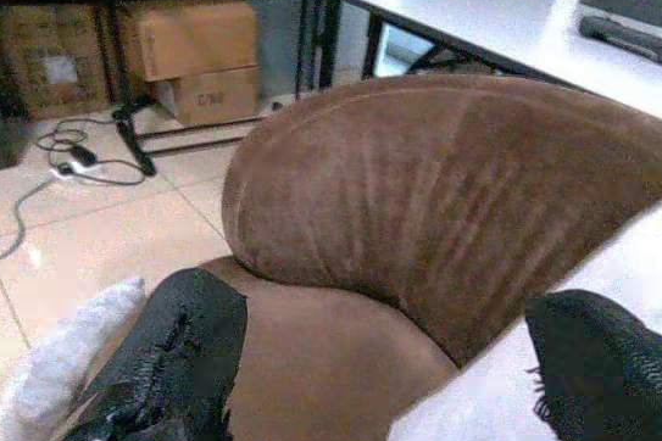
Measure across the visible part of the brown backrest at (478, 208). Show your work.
Actual size ≈ 38.5 cm
Edge pixels: (429, 335), (528, 80)
Size in pixels = √((528 - 429)² + (335 - 80)²) = 274 px
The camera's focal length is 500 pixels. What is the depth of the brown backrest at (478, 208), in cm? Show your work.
Depth = focal length · actual size / size in pixels = 500 · 38.5 / 274 = 70.3 cm
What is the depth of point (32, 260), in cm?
129.0
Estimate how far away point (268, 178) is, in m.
0.710
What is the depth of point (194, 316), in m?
0.080
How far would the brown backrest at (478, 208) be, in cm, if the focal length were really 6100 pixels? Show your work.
Depth = focal length · actual size / size in pixels = 6100 · 38.5 / 274 = 857.1 cm
